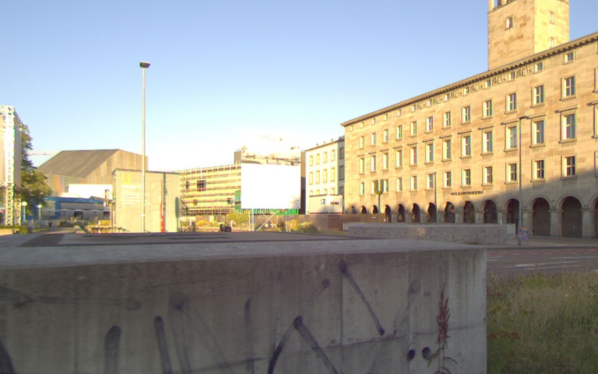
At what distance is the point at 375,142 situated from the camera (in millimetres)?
78311

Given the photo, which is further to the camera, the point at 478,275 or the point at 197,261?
the point at 478,275

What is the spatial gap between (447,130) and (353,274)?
63.7 meters

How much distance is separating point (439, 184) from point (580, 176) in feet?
67.5

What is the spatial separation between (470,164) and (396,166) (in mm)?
15533

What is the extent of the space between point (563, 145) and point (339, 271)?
5321 centimetres

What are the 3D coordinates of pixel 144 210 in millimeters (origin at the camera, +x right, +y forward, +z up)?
(-8541, 25109, -1282)

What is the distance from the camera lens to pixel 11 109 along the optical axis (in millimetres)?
31377

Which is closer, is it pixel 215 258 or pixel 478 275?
pixel 215 258

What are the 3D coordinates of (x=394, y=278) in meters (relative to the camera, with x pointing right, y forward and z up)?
(0.66, 3.01, -0.61)

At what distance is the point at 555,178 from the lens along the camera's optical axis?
48087 millimetres

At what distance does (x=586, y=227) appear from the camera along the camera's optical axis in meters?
44.8

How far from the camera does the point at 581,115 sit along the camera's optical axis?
45.9m

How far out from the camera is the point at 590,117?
1775 inches

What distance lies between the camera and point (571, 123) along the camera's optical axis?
46687 millimetres

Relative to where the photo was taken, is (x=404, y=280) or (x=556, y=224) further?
(x=556, y=224)

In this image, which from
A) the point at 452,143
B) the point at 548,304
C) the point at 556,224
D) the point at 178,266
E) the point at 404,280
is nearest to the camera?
the point at 178,266

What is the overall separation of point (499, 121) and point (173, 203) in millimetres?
44384

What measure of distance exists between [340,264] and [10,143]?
34464mm

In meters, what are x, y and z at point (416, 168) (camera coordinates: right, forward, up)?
(18.20, 68.43, 2.71)

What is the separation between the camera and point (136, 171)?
25.1 metres

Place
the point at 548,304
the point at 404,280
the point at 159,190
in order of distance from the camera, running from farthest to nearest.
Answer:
the point at 159,190 → the point at 548,304 → the point at 404,280

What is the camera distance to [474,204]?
57.9 m
